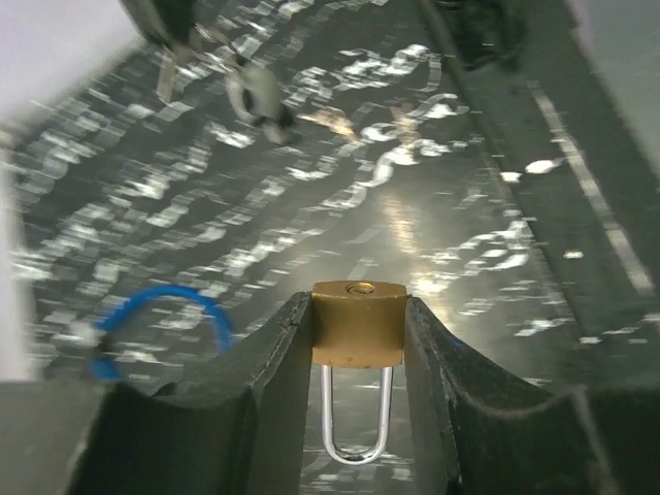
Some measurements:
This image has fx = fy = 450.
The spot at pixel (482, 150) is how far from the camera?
approximately 443 mm
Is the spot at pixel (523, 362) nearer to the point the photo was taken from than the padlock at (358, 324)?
nope
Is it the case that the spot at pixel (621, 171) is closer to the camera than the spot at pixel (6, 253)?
yep
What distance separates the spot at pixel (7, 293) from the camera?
approximately 724 mm
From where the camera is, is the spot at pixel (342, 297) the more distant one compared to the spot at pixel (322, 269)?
nope
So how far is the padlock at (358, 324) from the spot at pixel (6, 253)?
approximately 803 mm
